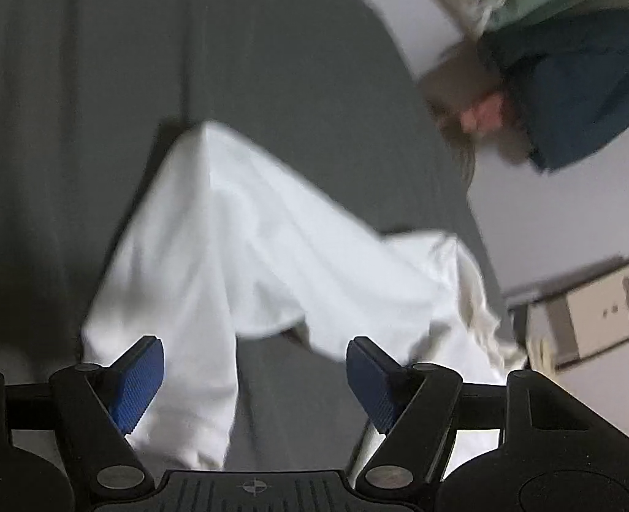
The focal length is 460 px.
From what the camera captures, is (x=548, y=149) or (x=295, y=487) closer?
(x=295, y=487)

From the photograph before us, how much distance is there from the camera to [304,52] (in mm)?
409

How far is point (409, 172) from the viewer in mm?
547

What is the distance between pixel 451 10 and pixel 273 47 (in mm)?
977

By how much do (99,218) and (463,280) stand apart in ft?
1.588

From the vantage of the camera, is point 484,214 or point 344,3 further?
point 484,214

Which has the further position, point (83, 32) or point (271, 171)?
point (271, 171)

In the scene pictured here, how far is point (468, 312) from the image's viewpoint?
580 millimetres

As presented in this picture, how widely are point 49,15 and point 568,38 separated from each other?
1.555m

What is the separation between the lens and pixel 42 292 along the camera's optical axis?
0.154m

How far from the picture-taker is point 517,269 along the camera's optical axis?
75.14 inches

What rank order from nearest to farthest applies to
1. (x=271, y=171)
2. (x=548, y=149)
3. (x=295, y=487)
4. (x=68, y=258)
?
(x=295, y=487) → (x=68, y=258) → (x=271, y=171) → (x=548, y=149)

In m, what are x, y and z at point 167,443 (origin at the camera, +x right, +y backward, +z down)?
(-0.060, -0.180, 0.080)

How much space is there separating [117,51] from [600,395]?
2289 mm

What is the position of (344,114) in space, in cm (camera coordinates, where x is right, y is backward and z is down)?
(3.1, -43.4, -13.5)

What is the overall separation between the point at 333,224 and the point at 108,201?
18.6 cm

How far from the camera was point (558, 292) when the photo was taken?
72.64 inches

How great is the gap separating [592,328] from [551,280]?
0.289 m

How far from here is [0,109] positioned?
153 millimetres

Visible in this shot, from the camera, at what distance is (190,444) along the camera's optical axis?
186 mm

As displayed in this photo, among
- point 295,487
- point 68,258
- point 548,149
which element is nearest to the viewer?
point 295,487

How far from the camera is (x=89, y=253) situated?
0.177 meters

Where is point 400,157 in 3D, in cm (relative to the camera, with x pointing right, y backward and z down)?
(10.3, -53.5, -11.4)
